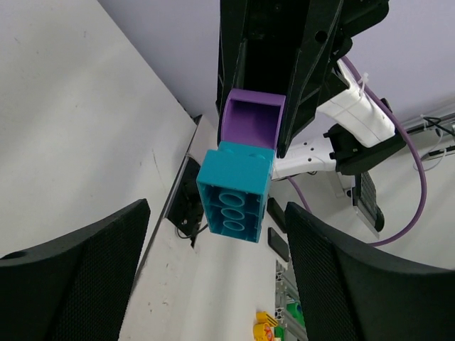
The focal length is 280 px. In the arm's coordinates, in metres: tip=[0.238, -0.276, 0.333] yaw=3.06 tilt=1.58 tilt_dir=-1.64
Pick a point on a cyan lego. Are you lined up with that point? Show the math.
Cyan lego: pixel (234, 195)
Where the gripper would land if it went straight down: (215, 205)
Offset right in the picture ≈ -0.008 m (measured parallel to the ground, though from here the point appears right of the landing spot)
Offset up in the picture ≈ -0.006 m (measured parallel to the ground, though from here the point appears above the landing spot)
Picture right, in the arm's axes = (cos(yaw), sin(yaw)) = (cos(3.06), sin(3.06)) = (-0.997, 0.082)
Picture up, in the arm's axes = (-sin(yaw), cos(yaw)) = (-0.082, -0.997)
Move = offset right * picture right + offset up * picture up = -0.008 * (-0.997, 0.082) + (-0.006) * (-0.082, -0.997) = (0.008, 0.005) m
Goal = tip + move = (0.238, -0.276) + (0.008, 0.005) = (0.246, -0.271) m
Distance to move = sqrt(0.008^2 + 0.005^2) = 0.009 m
Lined up (within 0.02 m)? 0.009 < 0.02, so yes
